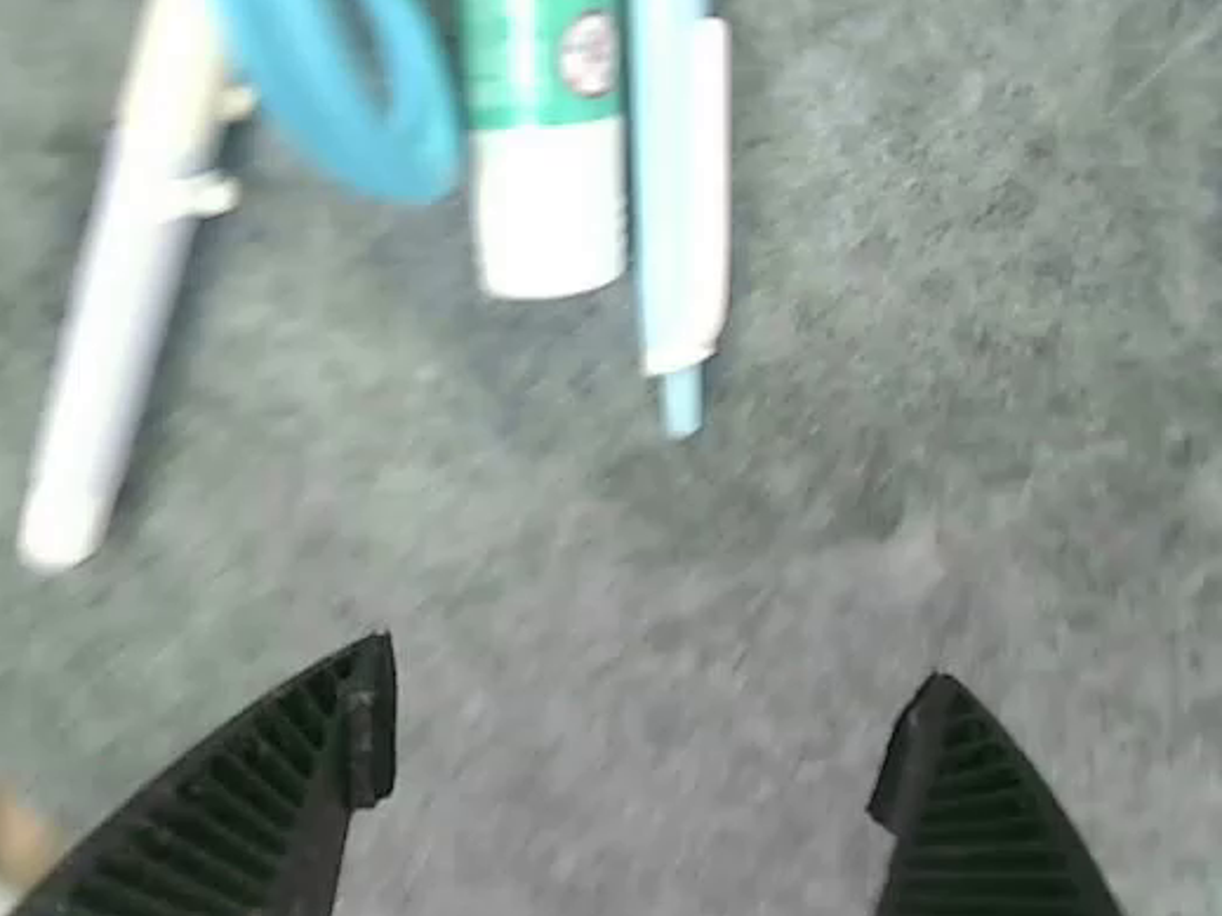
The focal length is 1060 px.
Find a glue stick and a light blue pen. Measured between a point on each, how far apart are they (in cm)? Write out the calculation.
Glue stick: pixel (545, 93), depth ≈ 13.9 cm
Light blue pen: pixel (681, 41), depth ≈ 14.4 cm
Gap in the image plane ≈ 2.1 cm
Depth gap = 14.4 - 13.9 = 0.5 cm
Straight-line distance = sqrt(gap in the image plane^2 + depth gap^2) = sqrt(2.1^2 + 0.5^2) = 2.2 cm
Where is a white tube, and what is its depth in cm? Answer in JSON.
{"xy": [177, 104], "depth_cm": 15.0}
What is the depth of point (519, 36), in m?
0.136
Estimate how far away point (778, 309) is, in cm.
16.6
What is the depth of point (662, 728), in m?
0.199
